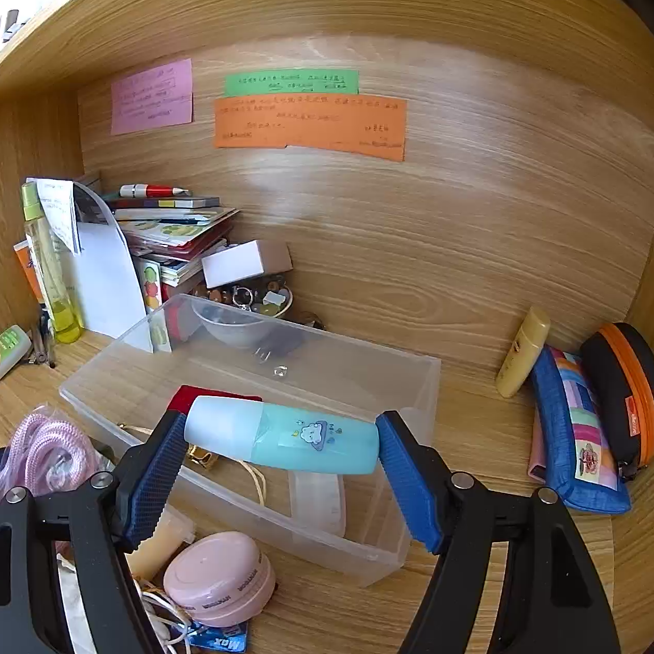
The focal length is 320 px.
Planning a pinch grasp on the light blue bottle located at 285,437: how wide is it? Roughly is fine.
I'd put it at 2 centimetres.
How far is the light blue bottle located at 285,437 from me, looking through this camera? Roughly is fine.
The light blue bottle located at 285,437 sits about 10 centimetres away.
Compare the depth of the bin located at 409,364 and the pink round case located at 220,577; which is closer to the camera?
The pink round case is closer.
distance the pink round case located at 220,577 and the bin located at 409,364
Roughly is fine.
Roughly 20 centimetres in a straight line.
